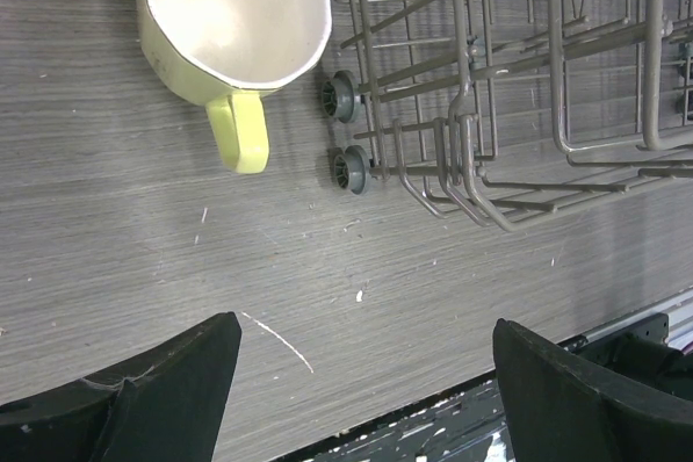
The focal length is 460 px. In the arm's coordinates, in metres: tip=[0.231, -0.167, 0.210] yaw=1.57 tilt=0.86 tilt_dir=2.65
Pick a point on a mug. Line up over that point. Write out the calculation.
Mug: at (223, 49)
Spot straight below the gripper: (230, 259)
Gap right in the image ~ -0.003 m
Gap up in the image ~ 0.138 m
Image right, in the arm's axes = (cos(yaw), sin(yaw)) = (cos(1.57), sin(1.57)) = (0.001, 1.000)
Image up, in the arm's axes = (-sin(yaw), cos(yaw)) = (-1.000, 0.001)
Move = gap right * image right + gap up * image up = -0.003 * (0.001, 1.000) + 0.138 * (-1.000, 0.001) = (-0.138, -0.003) m
Goal = tip + move = (0.231, -0.167) + (-0.138, -0.003) = (0.093, -0.170) m
Length of the move = sqrt((-0.138)**2 + (-0.003)**2) = 0.138 m
Lined up already (within 0.02 m)? 0.138 >= 0.02, so no
